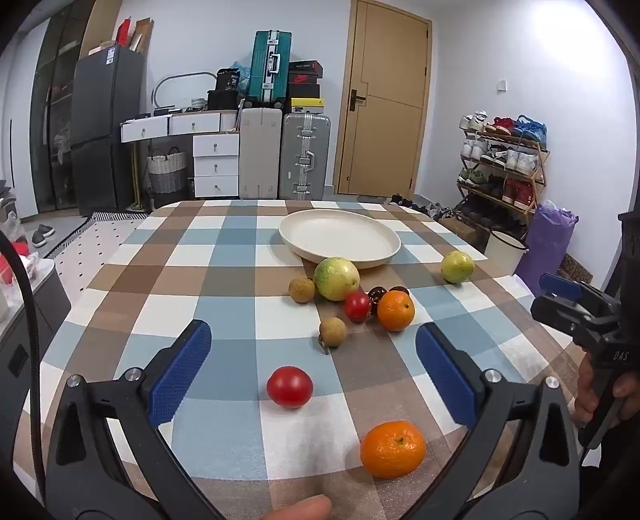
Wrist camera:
| the spot at pixel x=357, y=156 depth estimate (meters) | 2.52 |
| range the spot at pixel x=405, y=87 to the spot at pixel x=217, y=438 (meters) | 3.05 |
| the spot at pixel x=405, y=87 or the spot at pixel x=452, y=294 in front | spot at pixel x=452, y=294 |
| camera-nearest of the spot at pixel x=217, y=438 and the spot at pixel x=293, y=177 | spot at pixel x=217, y=438 |
| the spot at pixel x=227, y=190 camera depth (meters) | 1.98 |
